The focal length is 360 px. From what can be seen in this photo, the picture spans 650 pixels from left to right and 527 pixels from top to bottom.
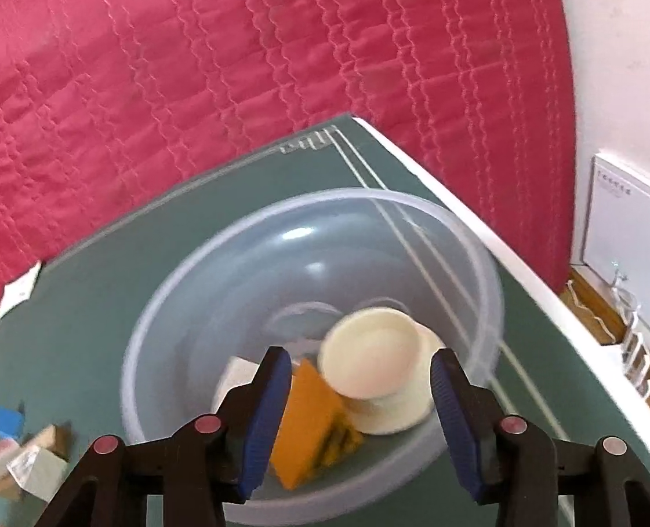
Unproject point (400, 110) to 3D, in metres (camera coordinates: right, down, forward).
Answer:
(0.121, -0.252, 0.542)

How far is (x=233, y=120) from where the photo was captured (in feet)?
1.68

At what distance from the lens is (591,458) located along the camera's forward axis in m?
0.06

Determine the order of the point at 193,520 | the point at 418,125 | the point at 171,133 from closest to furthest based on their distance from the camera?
the point at 193,520 → the point at 171,133 → the point at 418,125

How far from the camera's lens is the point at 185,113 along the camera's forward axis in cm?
49.2

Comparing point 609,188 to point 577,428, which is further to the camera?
point 609,188

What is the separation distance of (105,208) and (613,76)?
3.193 feet

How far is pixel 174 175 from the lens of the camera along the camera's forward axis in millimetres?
537

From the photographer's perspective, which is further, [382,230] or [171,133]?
[171,133]

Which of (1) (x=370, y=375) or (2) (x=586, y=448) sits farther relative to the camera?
(1) (x=370, y=375)

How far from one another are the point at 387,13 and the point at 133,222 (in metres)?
0.51

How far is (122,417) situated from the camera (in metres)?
0.21

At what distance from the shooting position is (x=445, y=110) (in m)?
0.55

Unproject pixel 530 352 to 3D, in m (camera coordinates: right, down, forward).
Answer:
(0.103, 0.046, 0.156)

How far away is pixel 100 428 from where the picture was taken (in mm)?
208

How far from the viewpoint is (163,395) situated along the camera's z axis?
192 millimetres

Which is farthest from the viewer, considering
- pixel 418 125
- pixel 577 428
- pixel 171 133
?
pixel 418 125

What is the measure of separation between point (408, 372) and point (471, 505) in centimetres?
6.7

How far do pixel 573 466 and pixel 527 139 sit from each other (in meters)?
0.71

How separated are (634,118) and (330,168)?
0.61 m

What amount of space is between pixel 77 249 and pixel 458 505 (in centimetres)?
64.4

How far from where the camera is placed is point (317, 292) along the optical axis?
241mm

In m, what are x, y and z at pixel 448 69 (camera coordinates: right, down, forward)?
(0.201, -0.330, 0.513)
